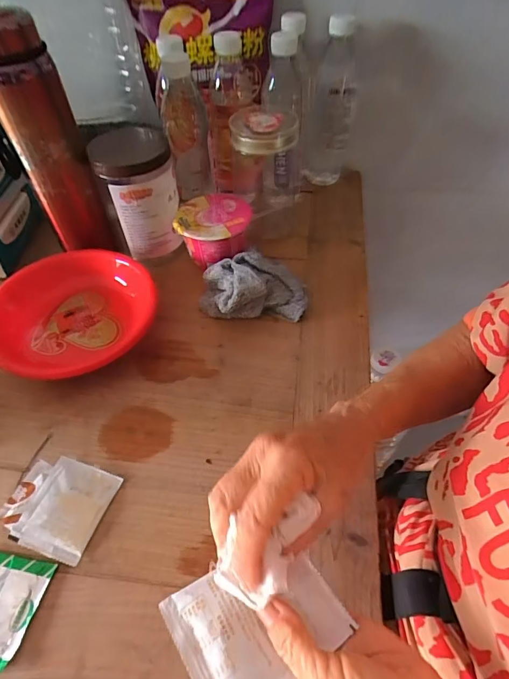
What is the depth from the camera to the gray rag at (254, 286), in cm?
51.2
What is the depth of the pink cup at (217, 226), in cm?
56.1
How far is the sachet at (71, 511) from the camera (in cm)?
36.9
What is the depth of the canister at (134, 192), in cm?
53.9
